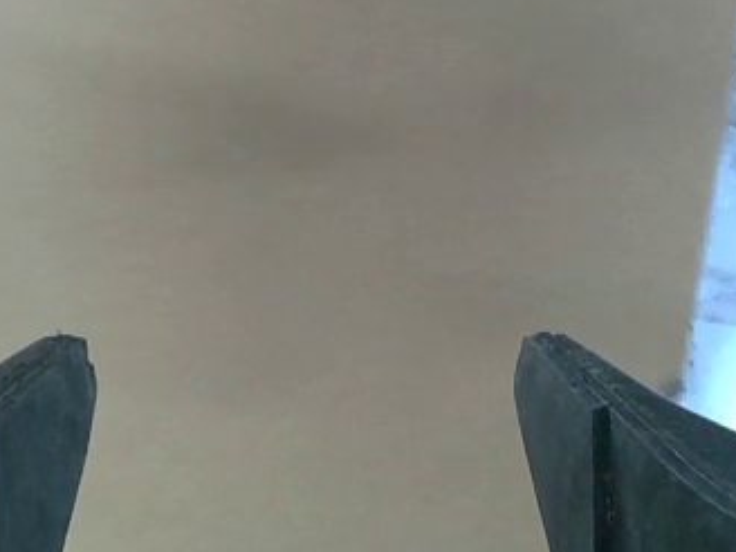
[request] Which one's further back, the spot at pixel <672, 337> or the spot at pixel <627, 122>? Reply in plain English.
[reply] The spot at pixel <672, 337> lies farther out.
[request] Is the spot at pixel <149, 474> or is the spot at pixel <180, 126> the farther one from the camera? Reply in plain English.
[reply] My answer is the spot at pixel <149, 474>.
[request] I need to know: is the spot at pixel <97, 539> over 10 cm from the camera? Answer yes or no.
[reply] Yes.
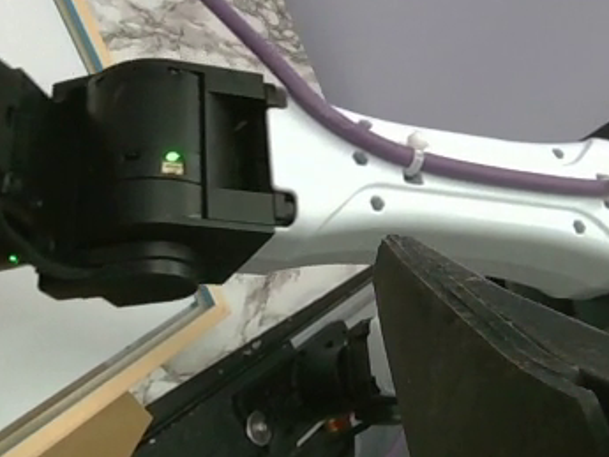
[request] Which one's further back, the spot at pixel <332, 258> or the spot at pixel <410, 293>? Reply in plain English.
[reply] The spot at pixel <332, 258> lies farther out.
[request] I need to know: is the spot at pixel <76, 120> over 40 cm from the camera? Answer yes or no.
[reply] No.
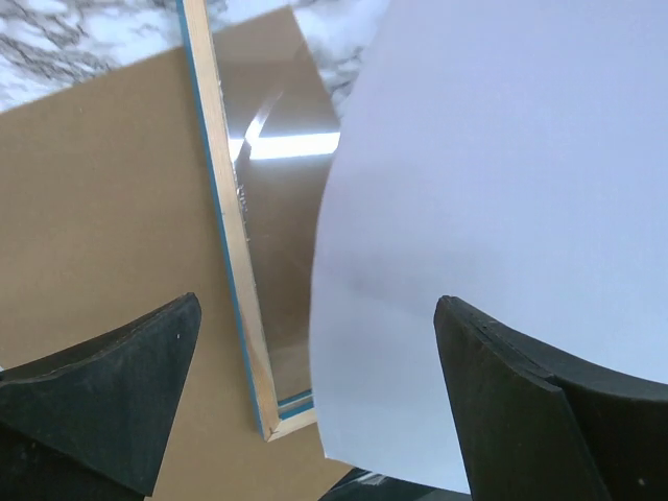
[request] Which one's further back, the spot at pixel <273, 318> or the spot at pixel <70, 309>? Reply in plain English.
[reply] The spot at pixel <273, 318> lies farther out.
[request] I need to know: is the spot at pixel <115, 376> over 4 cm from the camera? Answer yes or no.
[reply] Yes.
